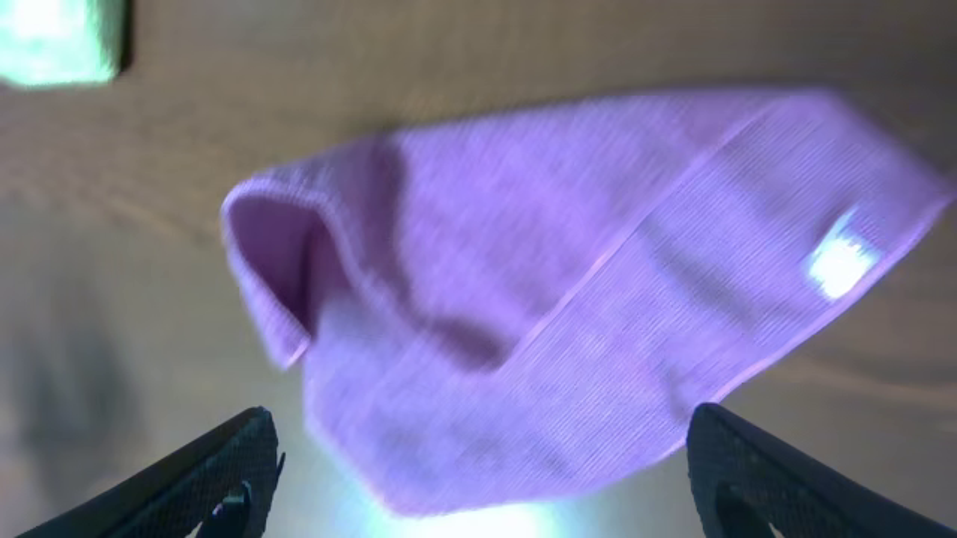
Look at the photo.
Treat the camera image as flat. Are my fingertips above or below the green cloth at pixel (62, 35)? The fingertips appear below the green cloth at pixel (62, 35) in the camera image.
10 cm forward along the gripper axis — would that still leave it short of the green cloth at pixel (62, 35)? yes
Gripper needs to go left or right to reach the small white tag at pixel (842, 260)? Looks like right.
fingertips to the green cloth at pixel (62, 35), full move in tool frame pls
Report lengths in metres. Move 0.299 m to the left, 0.080 m up and 0.311 m forward.
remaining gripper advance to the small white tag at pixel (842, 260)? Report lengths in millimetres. I'd say 119 mm.
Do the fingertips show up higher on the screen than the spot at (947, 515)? Yes.
